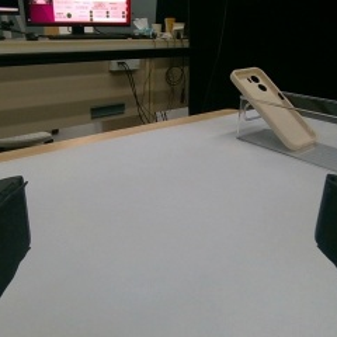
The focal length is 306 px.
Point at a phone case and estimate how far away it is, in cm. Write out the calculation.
Pixel: (271, 107)
Endpoints: (242, 69), (307, 147)
Size in the image = √((307 - 242)² + (147 - 69)²) = 102 px
Actual size ≈ 17.3 cm
Depth = focal length · actual size / size in the image = 306 · 17.3 / 102 = 51.9 cm
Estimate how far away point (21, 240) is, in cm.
8.5
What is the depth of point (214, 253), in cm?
25.7
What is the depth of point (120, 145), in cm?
49.6
